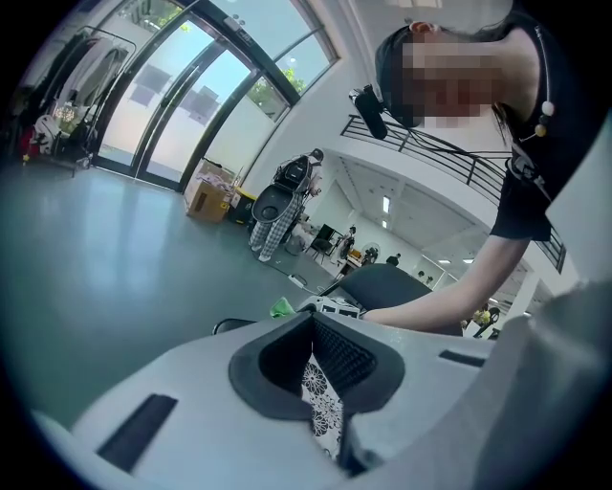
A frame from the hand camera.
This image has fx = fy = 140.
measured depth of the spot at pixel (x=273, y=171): 2.69 meters.
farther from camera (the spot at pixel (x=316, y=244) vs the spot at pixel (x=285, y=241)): The spot at pixel (x=316, y=244).
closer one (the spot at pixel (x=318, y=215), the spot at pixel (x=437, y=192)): The spot at pixel (x=437, y=192).
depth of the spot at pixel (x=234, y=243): 1.69 meters.
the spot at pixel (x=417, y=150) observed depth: 2.26 meters.
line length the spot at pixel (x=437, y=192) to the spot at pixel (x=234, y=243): 3.29 meters.
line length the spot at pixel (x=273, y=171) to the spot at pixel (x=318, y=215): 2.57 meters.
